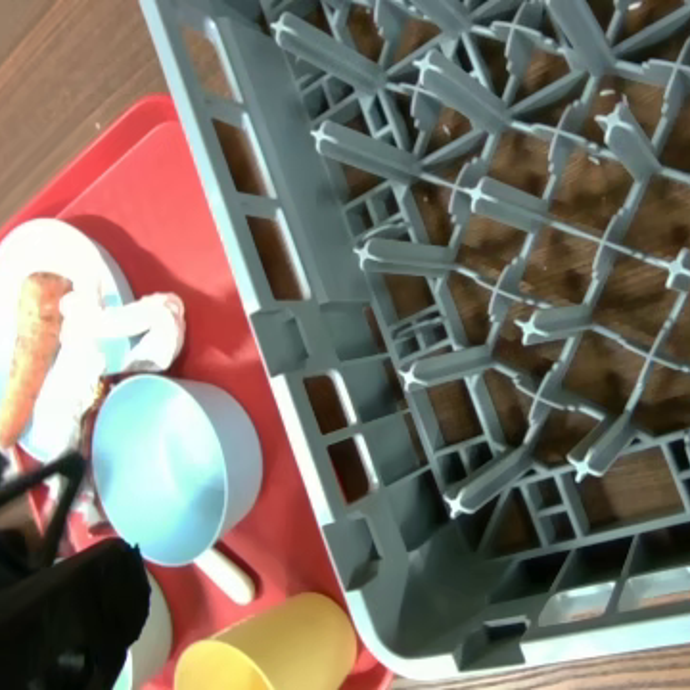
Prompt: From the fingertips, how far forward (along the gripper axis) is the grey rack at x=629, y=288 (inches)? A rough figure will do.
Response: Approx. 8 inches.

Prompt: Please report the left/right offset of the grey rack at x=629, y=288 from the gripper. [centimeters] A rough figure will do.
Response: Approximately 9 centimeters right.

